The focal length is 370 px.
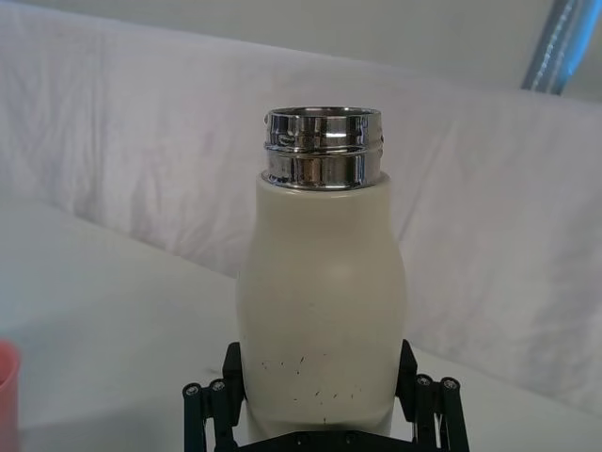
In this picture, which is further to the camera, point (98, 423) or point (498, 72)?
point (498, 72)

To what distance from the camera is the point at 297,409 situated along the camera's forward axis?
0.457 ft

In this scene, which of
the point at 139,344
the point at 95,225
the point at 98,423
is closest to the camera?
the point at 98,423

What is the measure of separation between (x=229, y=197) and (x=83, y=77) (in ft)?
1.08

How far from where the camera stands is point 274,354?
136 millimetres

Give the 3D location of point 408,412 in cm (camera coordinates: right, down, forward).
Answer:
(4.3, 7.4, 15.1)

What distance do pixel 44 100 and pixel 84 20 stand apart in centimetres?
16.8

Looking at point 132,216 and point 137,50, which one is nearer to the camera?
point 137,50

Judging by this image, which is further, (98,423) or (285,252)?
(98,423)

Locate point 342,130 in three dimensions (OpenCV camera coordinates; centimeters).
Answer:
(1.2, -3.1, 11.4)

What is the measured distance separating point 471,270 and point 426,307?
7.8cm

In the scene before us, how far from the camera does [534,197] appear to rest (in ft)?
1.36

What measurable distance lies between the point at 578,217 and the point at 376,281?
0.39m

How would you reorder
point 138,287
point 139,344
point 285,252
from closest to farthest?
point 285,252
point 139,344
point 138,287

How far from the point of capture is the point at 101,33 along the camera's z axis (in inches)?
22.71

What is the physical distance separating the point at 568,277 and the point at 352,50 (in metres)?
0.51

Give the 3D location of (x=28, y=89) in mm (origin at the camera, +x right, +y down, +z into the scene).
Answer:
(-499, -257, 666)

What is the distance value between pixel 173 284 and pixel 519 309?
440 mm

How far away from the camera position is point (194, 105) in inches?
21.60

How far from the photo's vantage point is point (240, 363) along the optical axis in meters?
0.16

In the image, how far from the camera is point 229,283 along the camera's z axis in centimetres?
51.2

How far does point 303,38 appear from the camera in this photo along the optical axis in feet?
2.30

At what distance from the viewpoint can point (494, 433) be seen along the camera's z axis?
13.69 inches
